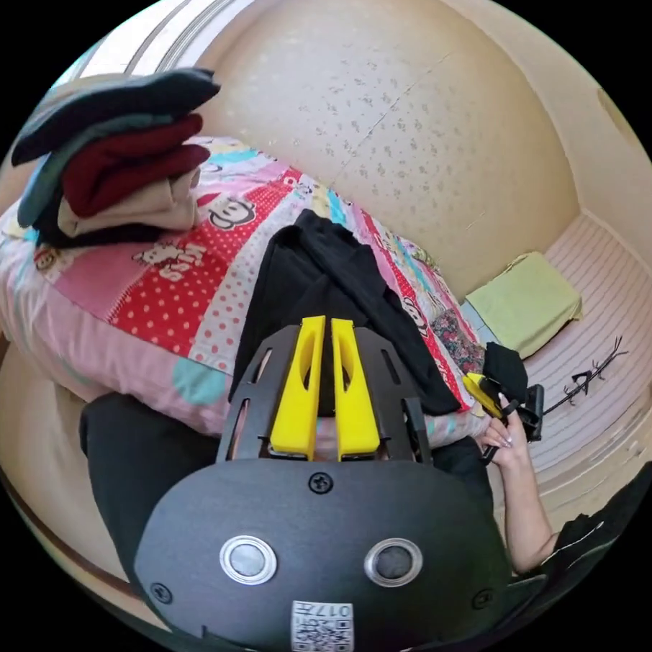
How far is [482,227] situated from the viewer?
4.873 feet

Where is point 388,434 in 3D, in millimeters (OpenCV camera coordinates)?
(22, 38, 64)

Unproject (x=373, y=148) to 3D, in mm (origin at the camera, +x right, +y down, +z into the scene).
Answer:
(339, -1295, 1122)

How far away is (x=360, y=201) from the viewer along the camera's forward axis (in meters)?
1.419

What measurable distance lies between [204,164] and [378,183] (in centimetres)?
127.1

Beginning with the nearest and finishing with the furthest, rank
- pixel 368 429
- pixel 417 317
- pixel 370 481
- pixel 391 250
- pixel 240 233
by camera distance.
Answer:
1. pixel 370 481
2. pixel 368 429
3. pixel 240 233
4. pixel 417 317
5. pixel 391 250

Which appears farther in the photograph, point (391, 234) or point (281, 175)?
point (391, 234)

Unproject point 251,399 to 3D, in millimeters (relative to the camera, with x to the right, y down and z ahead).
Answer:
(-30, 29, 75)

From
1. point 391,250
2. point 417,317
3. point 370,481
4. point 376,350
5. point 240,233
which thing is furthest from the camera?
point 391,250

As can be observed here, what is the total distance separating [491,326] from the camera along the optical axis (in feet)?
5.769

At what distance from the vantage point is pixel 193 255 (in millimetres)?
282

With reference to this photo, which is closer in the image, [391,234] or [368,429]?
[368,429]

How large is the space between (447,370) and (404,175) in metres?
1.505

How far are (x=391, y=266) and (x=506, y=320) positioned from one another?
178.1cm

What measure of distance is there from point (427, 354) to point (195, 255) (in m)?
0.557

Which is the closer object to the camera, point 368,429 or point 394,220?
point 368,429

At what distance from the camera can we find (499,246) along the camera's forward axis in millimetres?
1590

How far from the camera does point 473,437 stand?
0.474m

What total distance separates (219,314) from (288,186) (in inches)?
35.06

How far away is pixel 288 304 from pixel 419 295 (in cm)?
73.3

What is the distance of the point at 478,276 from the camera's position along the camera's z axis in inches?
73.91

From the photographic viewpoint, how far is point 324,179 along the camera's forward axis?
129.7cm

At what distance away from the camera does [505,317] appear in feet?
5.426
